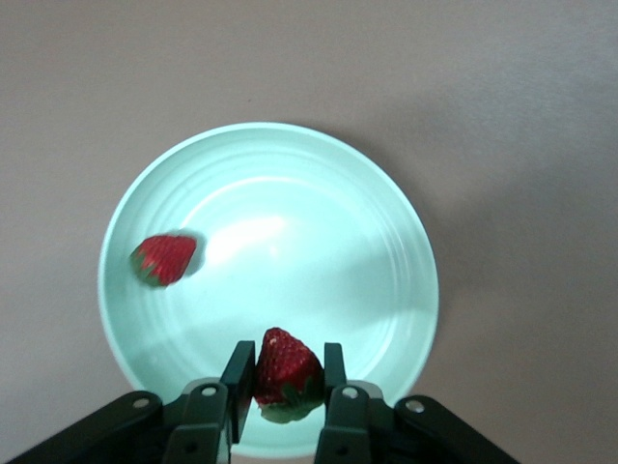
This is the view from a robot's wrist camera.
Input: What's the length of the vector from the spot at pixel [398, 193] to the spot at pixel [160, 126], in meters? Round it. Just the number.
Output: 0.15
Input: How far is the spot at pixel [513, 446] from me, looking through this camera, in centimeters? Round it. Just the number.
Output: 24
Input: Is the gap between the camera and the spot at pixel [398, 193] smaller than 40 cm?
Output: Yes.
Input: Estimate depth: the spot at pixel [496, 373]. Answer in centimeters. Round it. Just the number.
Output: 23
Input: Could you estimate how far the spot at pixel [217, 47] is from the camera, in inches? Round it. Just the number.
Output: 9
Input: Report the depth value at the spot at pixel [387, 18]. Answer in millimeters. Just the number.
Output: 212
